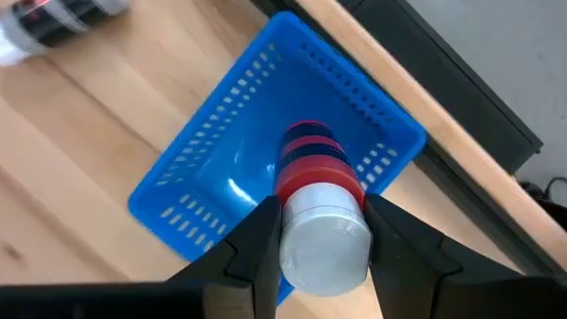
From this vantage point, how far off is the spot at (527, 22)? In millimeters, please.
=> I'd say 1022 millimeters.
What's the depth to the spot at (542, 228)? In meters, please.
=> Its depth is about 0.238 meters.
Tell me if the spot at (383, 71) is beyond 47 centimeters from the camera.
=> No.
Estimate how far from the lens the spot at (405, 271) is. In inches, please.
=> 3.0 inches or so.
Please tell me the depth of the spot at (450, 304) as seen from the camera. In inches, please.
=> Its depth is about 2.4 inches.
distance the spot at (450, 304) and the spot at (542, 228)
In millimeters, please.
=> The distance is about 242 millimeters.
